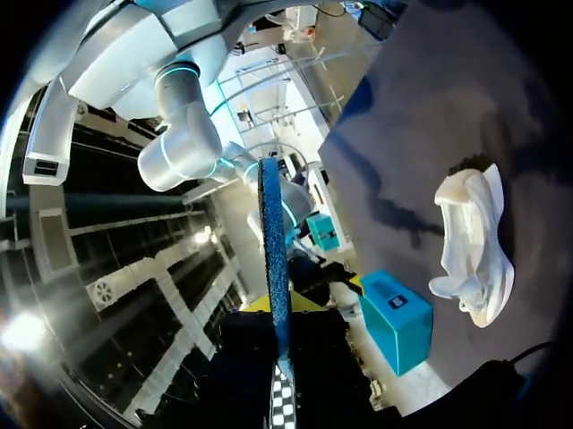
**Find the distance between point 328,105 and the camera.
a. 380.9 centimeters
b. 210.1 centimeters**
b. 210.1 centimeters

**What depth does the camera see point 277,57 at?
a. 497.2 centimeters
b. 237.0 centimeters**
b. 237.0 centimeters

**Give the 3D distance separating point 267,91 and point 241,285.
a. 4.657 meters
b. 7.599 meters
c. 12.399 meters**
b. 7.599 meters

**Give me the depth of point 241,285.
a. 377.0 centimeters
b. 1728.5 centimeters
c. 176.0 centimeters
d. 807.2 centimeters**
d. 807.2 centimeters

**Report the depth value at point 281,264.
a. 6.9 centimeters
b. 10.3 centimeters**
a. 6.9 centimeters

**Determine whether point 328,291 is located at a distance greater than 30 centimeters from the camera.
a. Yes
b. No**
a. Yes

